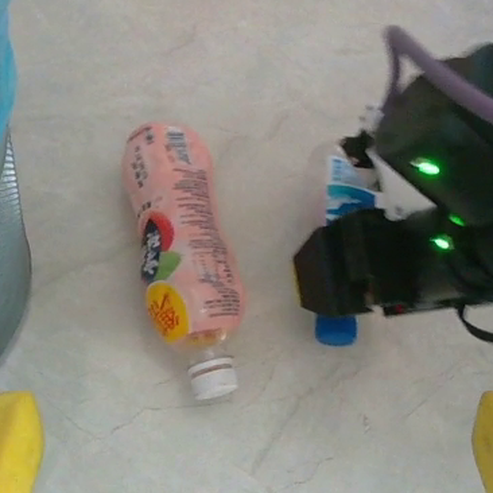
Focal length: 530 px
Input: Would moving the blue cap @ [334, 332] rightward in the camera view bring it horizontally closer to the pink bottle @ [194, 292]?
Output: No
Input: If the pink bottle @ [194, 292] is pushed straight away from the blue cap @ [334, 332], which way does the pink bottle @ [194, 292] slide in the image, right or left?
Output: Left
